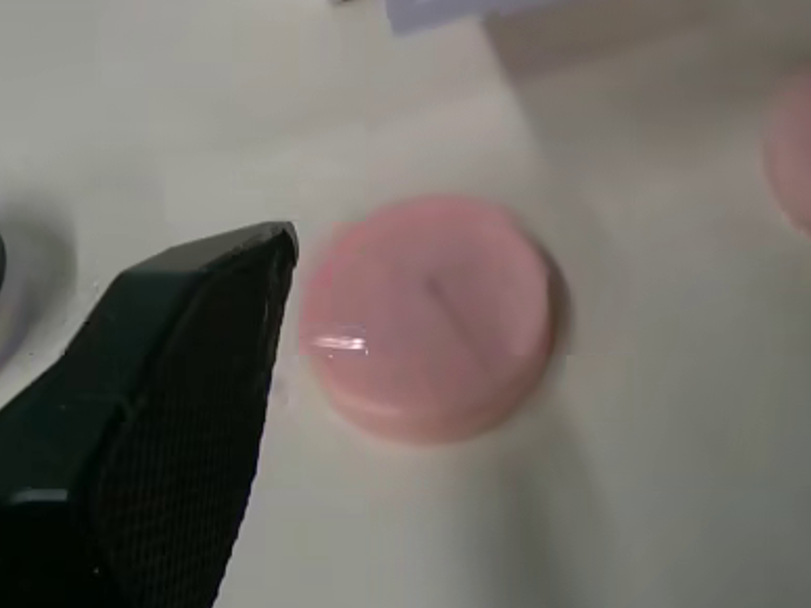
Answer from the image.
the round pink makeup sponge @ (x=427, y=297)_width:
5 cm.
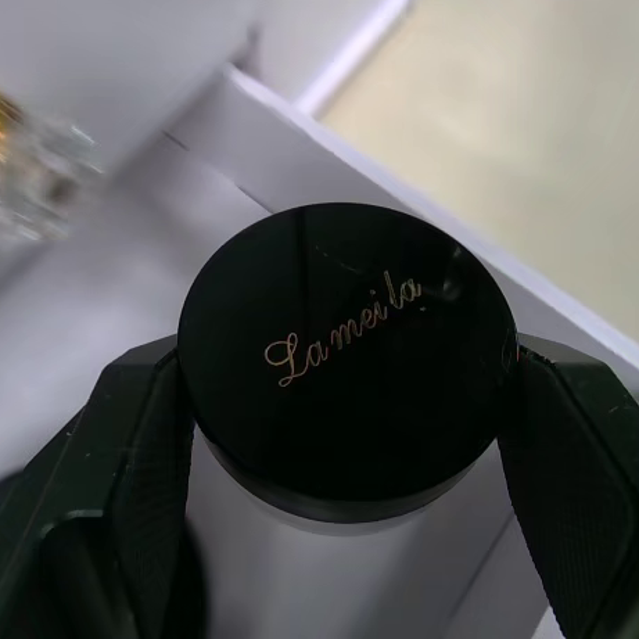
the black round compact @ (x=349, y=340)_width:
5 cm.
